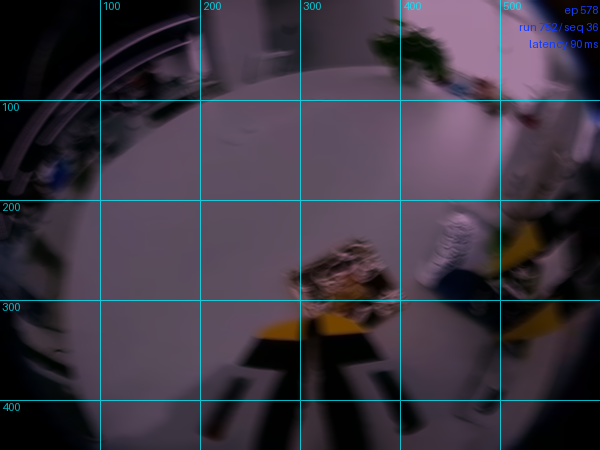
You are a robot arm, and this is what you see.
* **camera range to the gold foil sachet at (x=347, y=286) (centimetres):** 13
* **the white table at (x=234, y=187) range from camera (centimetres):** 22
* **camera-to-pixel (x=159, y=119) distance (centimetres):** 202
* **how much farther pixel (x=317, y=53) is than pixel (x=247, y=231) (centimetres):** 187
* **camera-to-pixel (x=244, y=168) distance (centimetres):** 24
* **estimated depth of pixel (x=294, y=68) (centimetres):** 246
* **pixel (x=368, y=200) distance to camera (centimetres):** 18
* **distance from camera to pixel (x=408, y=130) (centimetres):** 28
